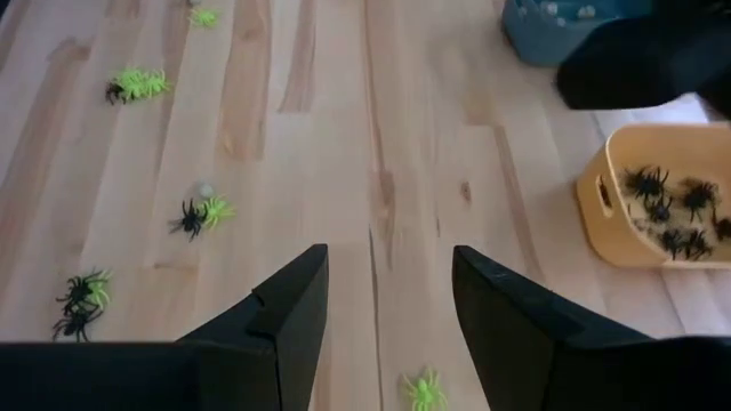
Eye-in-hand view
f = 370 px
To stack the black spider seen at [701, 193] on top of the yellow-green spider seen at [425, 393], which way across the picture must the black spider seen at [701, 193] be moved, right or left?
left
Looking through the wrist camera, on which side of the gripper would you find the black spider seen at [701, 193]: right or left?
right
With a dark bar growing down from the image's top, would the black spider seen at [701, 193] stay uncovered longer than the yellow-green spider seen at [425, 393]?
no
